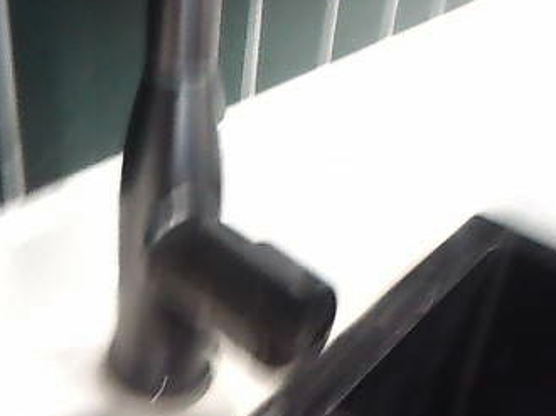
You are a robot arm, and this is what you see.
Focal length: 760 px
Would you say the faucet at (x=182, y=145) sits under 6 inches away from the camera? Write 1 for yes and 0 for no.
0
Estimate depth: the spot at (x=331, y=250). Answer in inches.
17.1 inches
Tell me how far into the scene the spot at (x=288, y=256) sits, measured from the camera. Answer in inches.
10.7 inches
